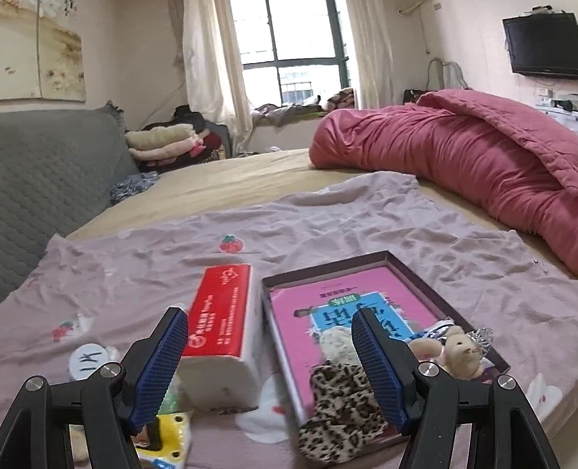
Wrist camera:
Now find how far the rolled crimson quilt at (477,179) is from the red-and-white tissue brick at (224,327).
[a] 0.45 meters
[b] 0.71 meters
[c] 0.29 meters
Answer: [b] 0.71 meters
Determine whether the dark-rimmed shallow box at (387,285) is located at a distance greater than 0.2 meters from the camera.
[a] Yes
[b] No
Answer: [a] Yes
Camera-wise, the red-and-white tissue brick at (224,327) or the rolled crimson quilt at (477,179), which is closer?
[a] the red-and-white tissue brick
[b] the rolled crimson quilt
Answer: [a] the red-and-white tissue brick
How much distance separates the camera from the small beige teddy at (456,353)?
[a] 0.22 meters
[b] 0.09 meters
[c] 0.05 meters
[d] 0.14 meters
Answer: [a] 0.22 meters
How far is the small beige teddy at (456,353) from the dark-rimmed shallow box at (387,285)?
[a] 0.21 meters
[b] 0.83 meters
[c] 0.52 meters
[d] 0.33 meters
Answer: [a] 0.21 meters
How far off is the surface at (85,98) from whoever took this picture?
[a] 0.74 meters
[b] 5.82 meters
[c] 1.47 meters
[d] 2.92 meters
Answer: [c] 1.47 meters
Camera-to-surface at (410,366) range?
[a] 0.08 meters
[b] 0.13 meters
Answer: [a] 0.08 meters
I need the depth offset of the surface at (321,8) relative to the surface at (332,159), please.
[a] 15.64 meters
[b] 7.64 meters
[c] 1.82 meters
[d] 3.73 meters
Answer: [c] 1.82 meters
